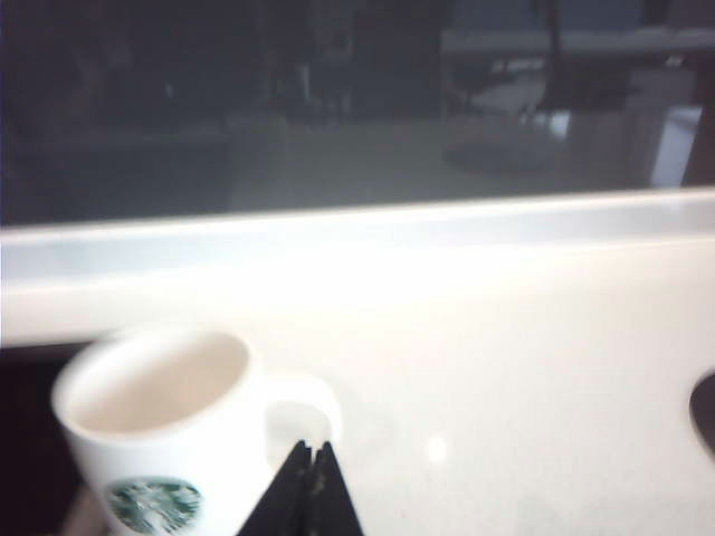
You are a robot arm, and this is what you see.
Identify the one closer to the camera: the surface at 175,58 or the surface at 465,429. Answer in a sentence. Between the surface at 465,429 and the surface at 175,58, the nearer to the camera turns out to be the surface at 465,429.
Hey, which is nearer the camera, the surface at 418,399 or the surface at 387,302? Answer in a sentence. Depth-wise, of the surface at 418,399 and the surface at 387,302, the nearer is the surface at 418,399.
distance from camera to the surface at 79,49 in m? Answer in a sentence. The photo places the surface at 79,49 at a depth of 0.45m.
What's the range from the camera to the surface at 375,278 in m? Tell me briefly. The surface at 375,278 appears at a camera distance of 0.51m.
How far back from the lens is the surface at 321,286 in m? Answer in a sentence. From the viewpoint of this photo, the surface at 321,286 is 0.50m away.
